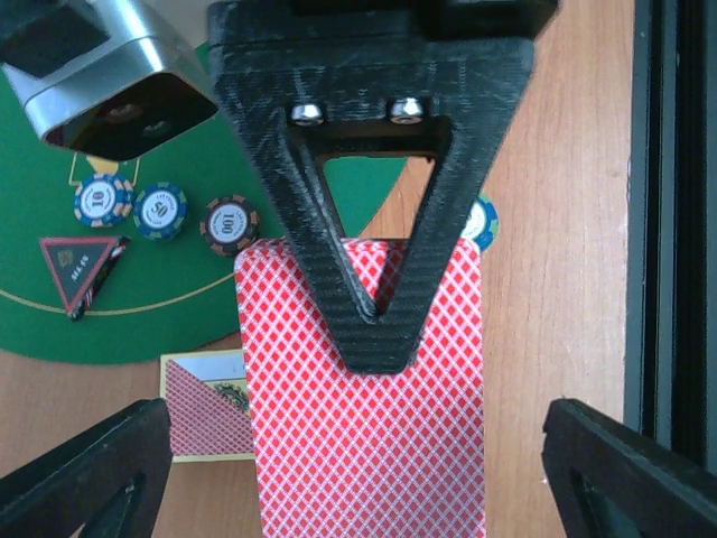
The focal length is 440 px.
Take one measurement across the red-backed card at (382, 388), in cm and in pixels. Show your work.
Physical size ≈ 6.2 cm
Edges: (249, 391), (481, 386)
Size in pixels = √((481 − 249)² + (391 − 386)²) = 232 px
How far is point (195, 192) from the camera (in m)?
0.312
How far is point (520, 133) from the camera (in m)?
0.288
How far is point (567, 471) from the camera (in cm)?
8.8
